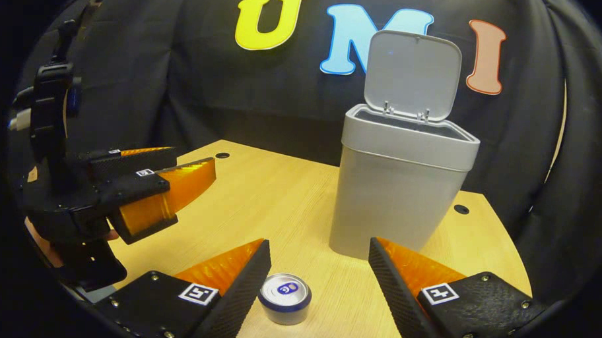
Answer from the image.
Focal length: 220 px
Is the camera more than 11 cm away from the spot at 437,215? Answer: Yes
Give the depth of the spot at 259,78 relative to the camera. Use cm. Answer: 68.8 cm
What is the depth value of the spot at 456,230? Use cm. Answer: 41.1 cm
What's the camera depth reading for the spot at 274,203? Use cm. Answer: 52.5 cm
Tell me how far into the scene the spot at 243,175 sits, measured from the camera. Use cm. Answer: 64.4 cm
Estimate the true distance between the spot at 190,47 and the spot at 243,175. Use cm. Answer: 71.5 cm
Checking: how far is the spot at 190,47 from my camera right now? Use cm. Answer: 69.8 cm
